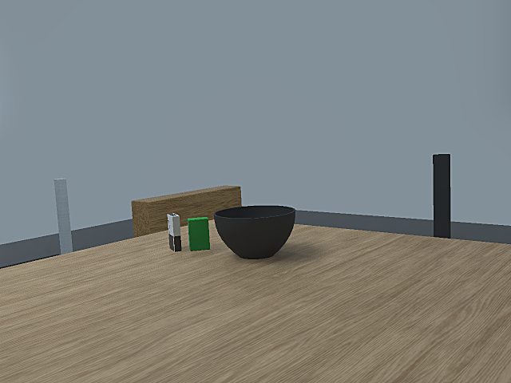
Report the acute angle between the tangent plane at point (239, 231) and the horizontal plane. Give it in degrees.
76

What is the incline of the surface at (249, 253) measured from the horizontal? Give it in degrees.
47

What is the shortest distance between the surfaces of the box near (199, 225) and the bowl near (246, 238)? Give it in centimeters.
4

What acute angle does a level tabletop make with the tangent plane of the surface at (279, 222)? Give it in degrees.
84

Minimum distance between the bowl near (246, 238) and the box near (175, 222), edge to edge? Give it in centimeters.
9

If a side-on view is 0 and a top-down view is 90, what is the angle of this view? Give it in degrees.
7

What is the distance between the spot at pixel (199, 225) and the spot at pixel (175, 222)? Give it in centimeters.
5

